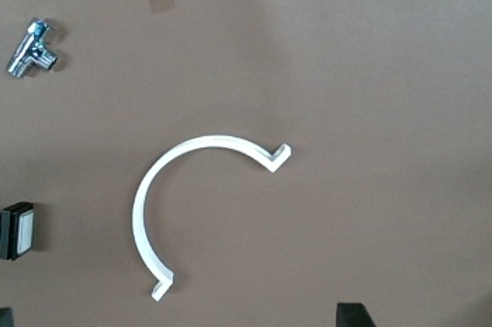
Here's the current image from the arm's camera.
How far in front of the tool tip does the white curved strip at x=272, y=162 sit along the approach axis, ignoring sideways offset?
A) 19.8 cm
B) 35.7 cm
B)

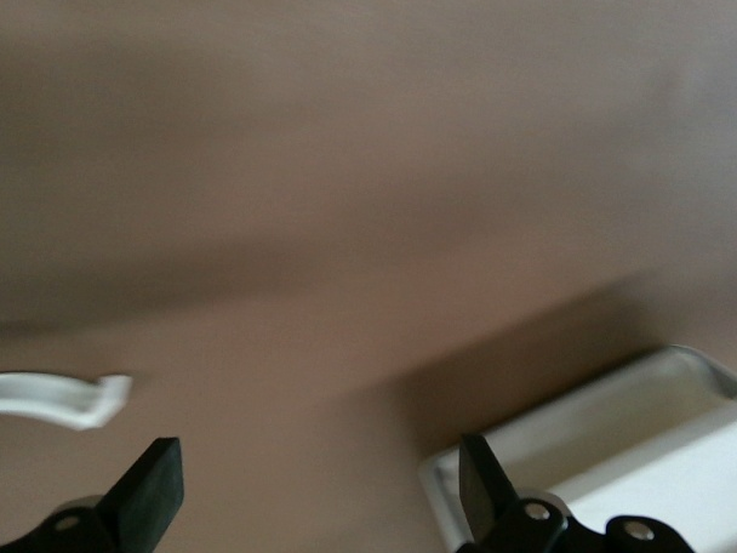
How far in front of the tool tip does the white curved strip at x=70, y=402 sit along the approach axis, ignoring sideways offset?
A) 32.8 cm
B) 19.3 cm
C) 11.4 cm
C)

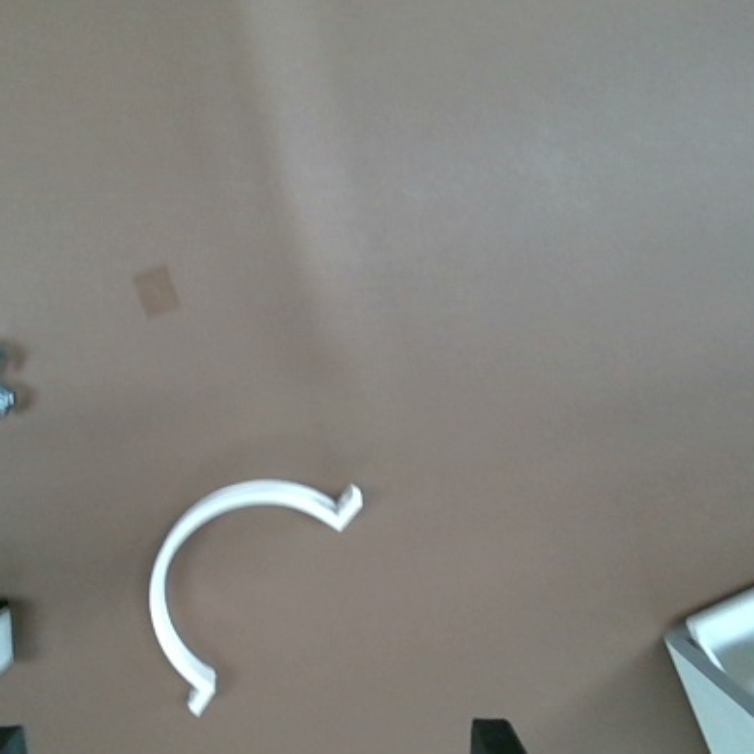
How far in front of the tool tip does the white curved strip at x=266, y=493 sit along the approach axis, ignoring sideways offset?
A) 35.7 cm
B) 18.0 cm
A)

